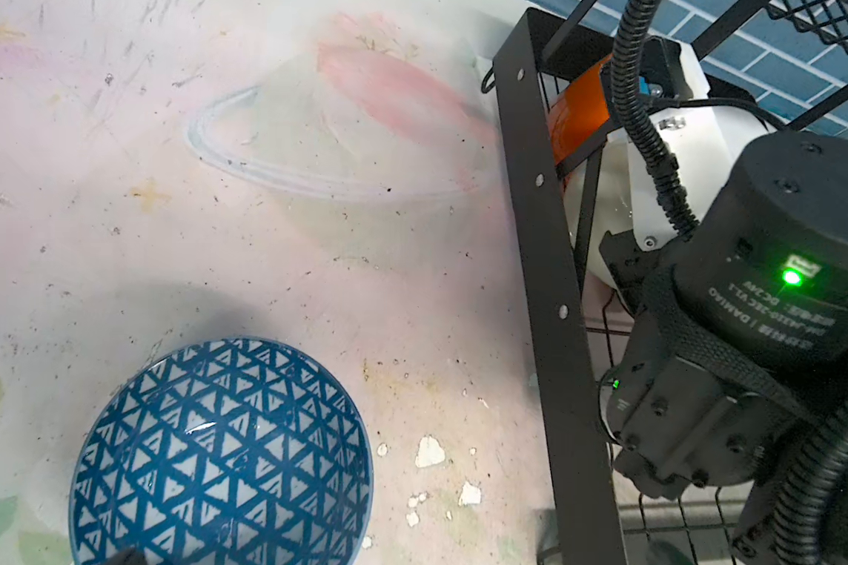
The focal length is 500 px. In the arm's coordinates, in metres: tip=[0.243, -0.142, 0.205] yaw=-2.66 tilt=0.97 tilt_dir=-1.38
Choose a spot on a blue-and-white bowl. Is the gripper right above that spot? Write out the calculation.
Blue-and-white bowl: pixel (223, 485)
Going straight down, the gripper lands at: (252, 534)
Error right in the picture ≈ -0.015 m
Error up in the picture ≈ 0.020 m
Picture right, in the arm's axes = (cos(yaw), sin(yaw)) = (cos(-2.66), sin(-2.66)) = (-0.886, -0.463)
Picture up, in the arm's axes = (-sin(yaw), cos(yaw)) = (0.463, -0.886)
Move = error right · picture right + error up · picture up = -0.015 · (-0.886, -0.463) + 0.020 · (0.463, -0.886) = (0.023, -0.011) m
New position = tip + move = (0.243, -0.142) + (0.023, -0.011) = (0.266, -0.153) m
Length of the move = √(0.023² + (-0.011)²) = 0.025 m
Lined up (within 0.02 m)? 0.025 ≥ 0.02, so no
